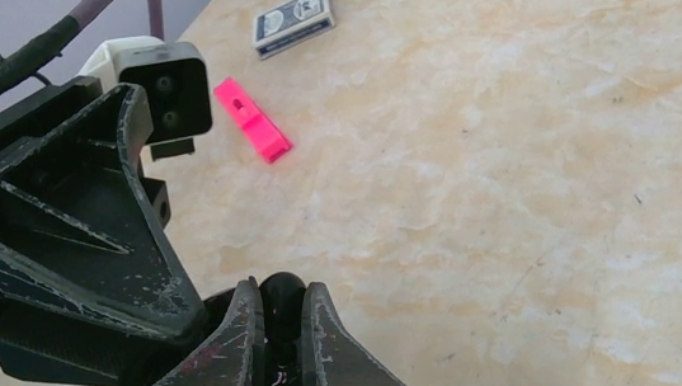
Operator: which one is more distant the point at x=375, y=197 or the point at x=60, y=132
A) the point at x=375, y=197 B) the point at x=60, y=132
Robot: A)
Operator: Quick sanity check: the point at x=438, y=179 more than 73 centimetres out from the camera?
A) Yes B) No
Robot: B)
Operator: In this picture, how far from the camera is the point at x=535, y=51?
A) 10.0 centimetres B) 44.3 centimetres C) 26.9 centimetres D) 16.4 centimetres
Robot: B)
